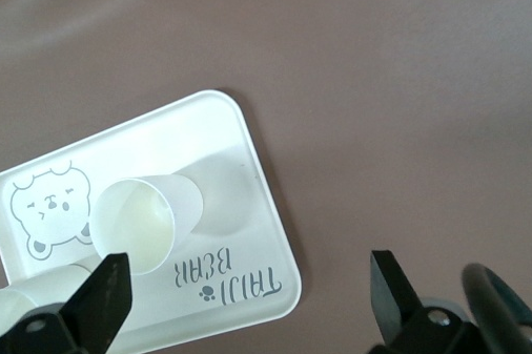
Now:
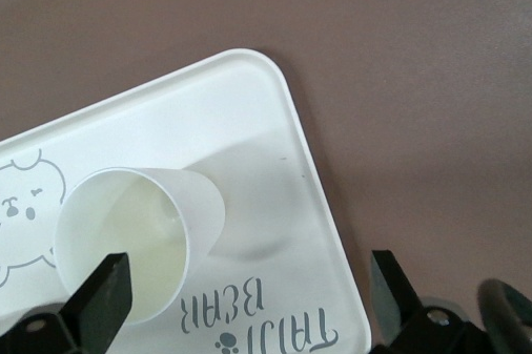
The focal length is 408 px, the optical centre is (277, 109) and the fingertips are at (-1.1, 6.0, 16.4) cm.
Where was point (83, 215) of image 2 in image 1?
[105, 211]
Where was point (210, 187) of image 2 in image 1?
[192, 186]
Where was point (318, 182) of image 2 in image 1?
[264, 181]
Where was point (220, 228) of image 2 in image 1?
[199, 214]
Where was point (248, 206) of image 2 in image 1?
[219, 198]
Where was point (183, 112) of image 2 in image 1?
[171, 134]
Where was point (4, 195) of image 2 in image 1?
[46, 194]
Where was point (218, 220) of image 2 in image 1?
[198, 209]
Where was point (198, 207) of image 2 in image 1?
[183, 200]
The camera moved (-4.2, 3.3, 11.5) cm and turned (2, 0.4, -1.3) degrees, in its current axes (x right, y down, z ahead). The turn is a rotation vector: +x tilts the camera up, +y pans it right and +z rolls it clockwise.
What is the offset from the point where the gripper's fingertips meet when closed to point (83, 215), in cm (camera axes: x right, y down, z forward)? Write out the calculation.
Same point in image 1: (105, 211)
Lens distortion: small, but the parallax is too slight for a reliable depth
Estimated depth ≈ 22.1 cm
Right of the camera = (x - centre x) · depth / focal length = (83 - 277) · 22.1 / 408 = -10.5 cm
Down from the camera = (y - centre y) · depth / focal length = (215 - 109) · 22.1 / 408 = 5.7 cm
Offset = (right, down, depth) - fingertips = (-10.5, 5.7, 22.1) - (-1.1, 6.0, 16.4) = (-9.4, -0.3, 5.7) cm
Is that point where the fingertips would close? no
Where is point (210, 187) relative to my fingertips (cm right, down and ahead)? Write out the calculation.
Same point in image 1: (192, 186)
Lens distortion: small
With the camera's turn undone = (192, 186) rotated by (-2, -0.4, 1.3) degrees = (186, 199)
Shift in x = 186 - 210 = -24 px
Pixels from centre = 186 - 277 = -91 px
Depth = (focal length · move right - pixels from centre · move ahead) / shift = (408 · (-4.2) - (-91) · 11.5) / (-24) = (-1713.6 - (-1046.5)) / (-24) = -667.1 / (-24) = 27.8 cm
Right of the camera = (x - centre x) · depth / focal length = (210 - 277) · 27.8 / 408 = -4.6 cm
Down from the camera = (y - centre y) · depth / focal length = (187 - 109) · 27.8 / 408 = 5.3 cm
Offset = (right, down, depth) - fingertips = (-4.6, 5.3, 27.8) - (-1.1, 6.0, 16.4) = (-3.5, -0.7, 11.4) cm
Is that point where the fingertips would close? no
